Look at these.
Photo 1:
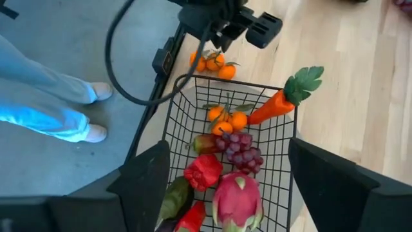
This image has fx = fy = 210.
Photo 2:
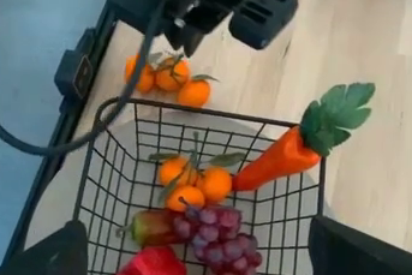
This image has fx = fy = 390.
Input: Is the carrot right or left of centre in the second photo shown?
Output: right
